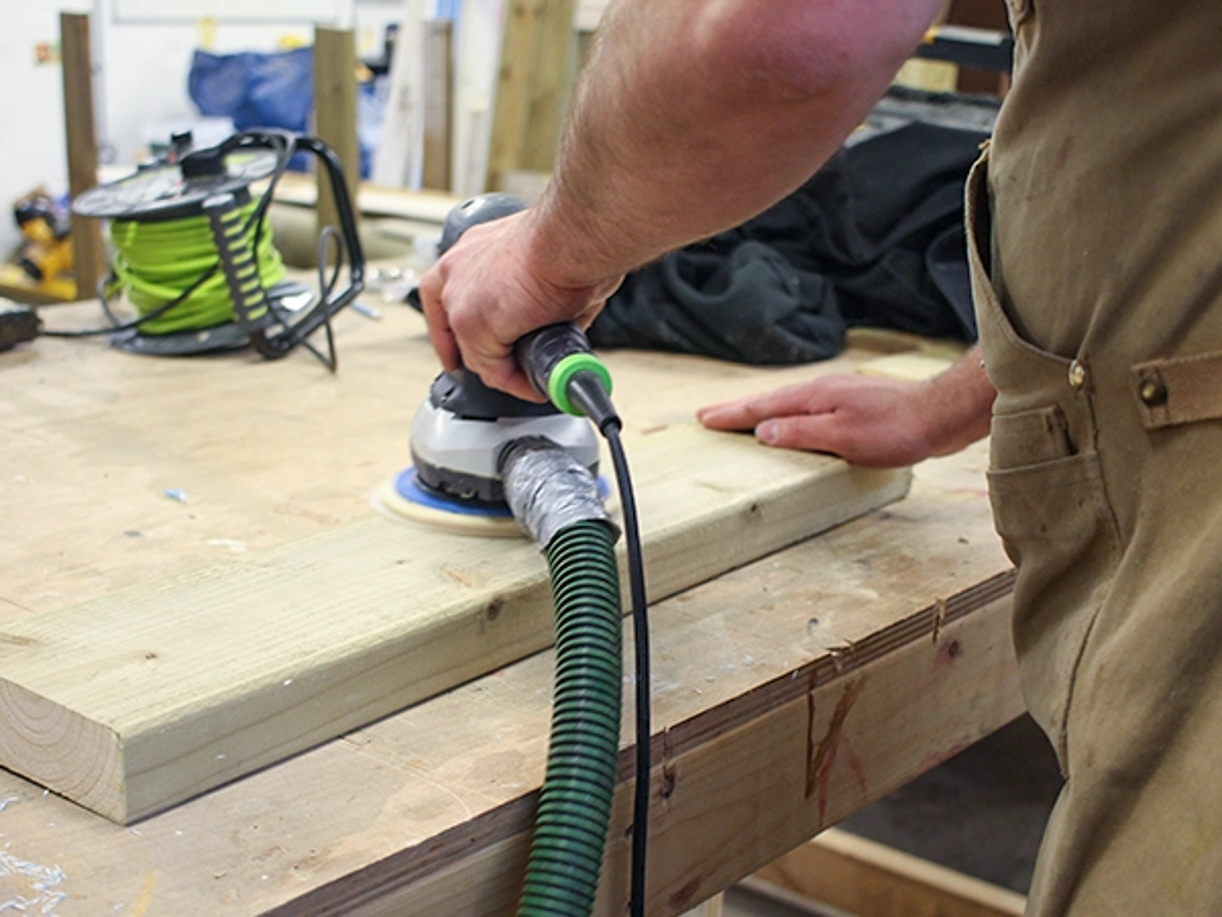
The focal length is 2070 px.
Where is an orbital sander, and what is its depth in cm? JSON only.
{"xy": [493, 418], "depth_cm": 135.7}
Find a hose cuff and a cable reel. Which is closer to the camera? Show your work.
Hose cuff: at (548, 490), depth: about 126.7 cm
Cable reel: at (220, 251), depth: about 180.8 cm
Comparison: 126.7 < 180.8
Closer: hose cuff
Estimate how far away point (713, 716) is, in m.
1.218
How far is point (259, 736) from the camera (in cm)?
115.1
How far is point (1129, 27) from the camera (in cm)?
109.3
